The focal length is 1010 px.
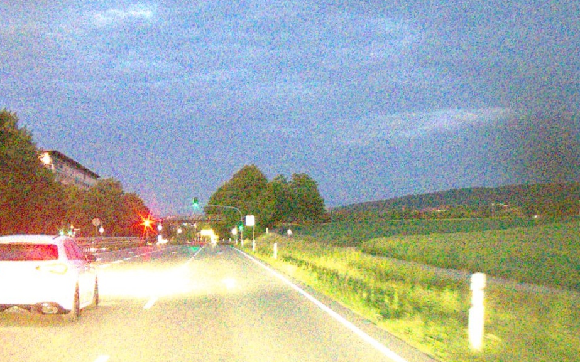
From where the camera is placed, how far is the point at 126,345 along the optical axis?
1330cm

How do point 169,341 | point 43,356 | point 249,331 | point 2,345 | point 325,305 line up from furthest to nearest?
1. point 325,305
2. point 249,331
3. point 169,341
4. point 2,345
5. point 43,356

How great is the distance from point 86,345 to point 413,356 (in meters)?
4.23

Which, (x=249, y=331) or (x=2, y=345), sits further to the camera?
(x=249, y=331)

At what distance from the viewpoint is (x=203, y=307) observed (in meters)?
20.1

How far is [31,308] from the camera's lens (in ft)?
49.3

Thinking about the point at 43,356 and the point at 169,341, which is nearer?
the point at 43,356

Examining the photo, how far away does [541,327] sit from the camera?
56.1 ft

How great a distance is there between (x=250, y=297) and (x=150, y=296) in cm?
232

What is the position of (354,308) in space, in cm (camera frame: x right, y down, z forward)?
(126, 242, 2002)

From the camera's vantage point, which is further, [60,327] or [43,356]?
[60,327]

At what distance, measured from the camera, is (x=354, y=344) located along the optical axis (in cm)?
1380

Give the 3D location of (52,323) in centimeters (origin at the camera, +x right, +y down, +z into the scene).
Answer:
(-385, 220, 1617)

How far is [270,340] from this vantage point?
14103 millimetres

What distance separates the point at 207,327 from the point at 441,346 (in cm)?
390

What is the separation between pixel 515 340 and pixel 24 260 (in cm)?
731

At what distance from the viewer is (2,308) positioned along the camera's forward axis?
1499 centimetres

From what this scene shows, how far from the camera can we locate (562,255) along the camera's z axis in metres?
39.0

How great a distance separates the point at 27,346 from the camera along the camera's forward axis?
42.2 ft

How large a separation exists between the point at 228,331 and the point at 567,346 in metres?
4.92

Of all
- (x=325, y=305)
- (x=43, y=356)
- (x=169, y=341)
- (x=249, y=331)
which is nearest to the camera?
(x=43, y=356)

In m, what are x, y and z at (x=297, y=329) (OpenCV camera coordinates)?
(0.12, 2.22, 15.93)

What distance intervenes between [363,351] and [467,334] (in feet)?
7.46
